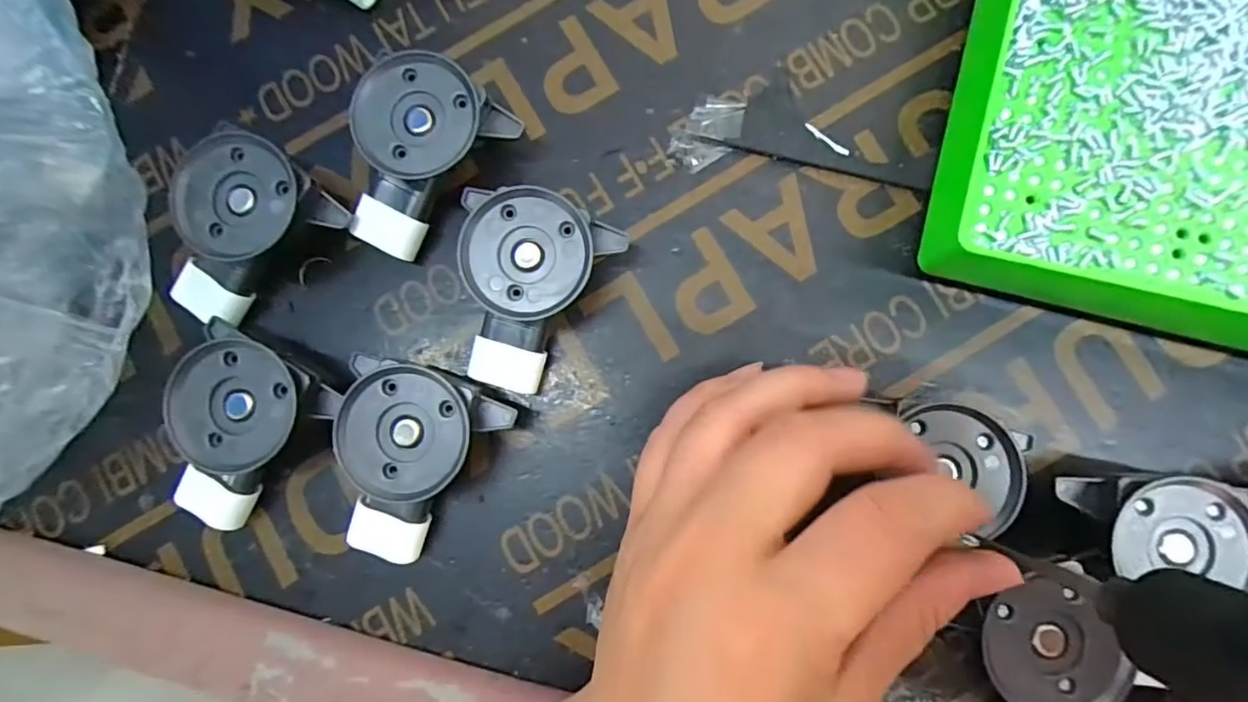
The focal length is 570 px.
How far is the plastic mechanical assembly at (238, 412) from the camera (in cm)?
19.2
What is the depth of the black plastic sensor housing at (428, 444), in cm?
18.8
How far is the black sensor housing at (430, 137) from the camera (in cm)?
19.9
